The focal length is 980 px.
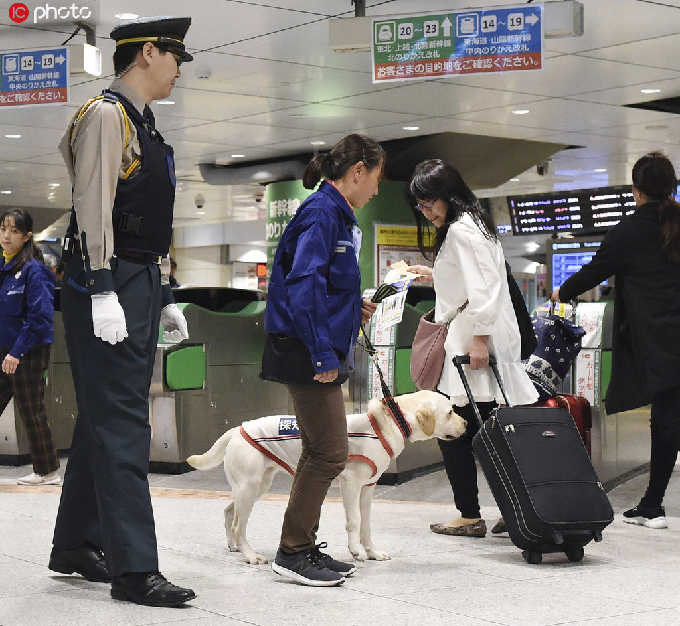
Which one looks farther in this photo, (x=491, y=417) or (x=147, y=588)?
(x=491, y=417)

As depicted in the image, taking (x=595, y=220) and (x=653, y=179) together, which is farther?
(x=595, y=220)

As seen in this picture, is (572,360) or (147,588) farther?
(572,360)

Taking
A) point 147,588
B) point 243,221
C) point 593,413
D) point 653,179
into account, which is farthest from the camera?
point 243,221

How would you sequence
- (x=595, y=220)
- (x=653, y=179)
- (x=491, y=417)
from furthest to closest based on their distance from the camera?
(x=595, y=220) → (x=653, y=179) → (x=491, y=417)

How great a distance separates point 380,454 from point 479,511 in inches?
42.7

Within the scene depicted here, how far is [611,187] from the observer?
16156 millimetres

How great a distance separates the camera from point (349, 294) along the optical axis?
3.40 meters

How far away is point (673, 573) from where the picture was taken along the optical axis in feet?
12.1

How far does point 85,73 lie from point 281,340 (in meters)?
4.31

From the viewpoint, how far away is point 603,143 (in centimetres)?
1199

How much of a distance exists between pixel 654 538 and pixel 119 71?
307cm

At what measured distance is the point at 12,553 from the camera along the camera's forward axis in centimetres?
387

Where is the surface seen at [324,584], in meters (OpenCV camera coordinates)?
(-0.05, 0.93, 3.36)

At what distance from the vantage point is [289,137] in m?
11.6

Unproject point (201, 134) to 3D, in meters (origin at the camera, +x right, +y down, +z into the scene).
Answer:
(-1.60, -2.07, 11.34)

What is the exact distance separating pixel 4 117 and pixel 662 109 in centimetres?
674

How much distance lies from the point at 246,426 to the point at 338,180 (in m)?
1.02

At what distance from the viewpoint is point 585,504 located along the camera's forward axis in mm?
3818

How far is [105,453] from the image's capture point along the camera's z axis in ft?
9.81

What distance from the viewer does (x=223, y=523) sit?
4.72 meters

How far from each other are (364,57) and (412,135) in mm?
3824

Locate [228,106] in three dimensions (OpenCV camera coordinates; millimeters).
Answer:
(-1114, -2057, 9750)
